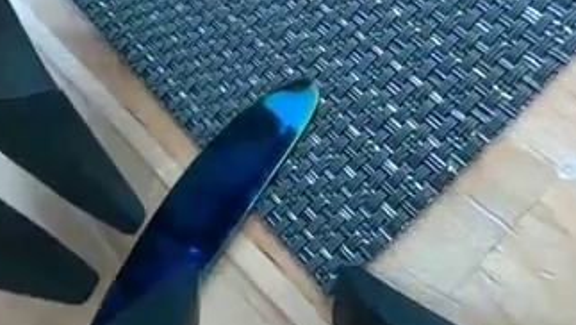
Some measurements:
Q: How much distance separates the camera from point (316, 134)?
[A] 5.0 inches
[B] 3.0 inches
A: A
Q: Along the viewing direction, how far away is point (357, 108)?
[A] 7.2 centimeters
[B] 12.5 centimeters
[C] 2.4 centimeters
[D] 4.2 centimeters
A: B
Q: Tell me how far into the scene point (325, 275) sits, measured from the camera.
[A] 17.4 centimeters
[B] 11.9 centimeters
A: B
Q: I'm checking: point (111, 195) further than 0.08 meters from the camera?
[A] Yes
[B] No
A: A
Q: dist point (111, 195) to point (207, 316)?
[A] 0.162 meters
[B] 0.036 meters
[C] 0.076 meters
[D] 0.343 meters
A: B
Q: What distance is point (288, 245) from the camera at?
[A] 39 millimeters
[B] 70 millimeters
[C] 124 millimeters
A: C
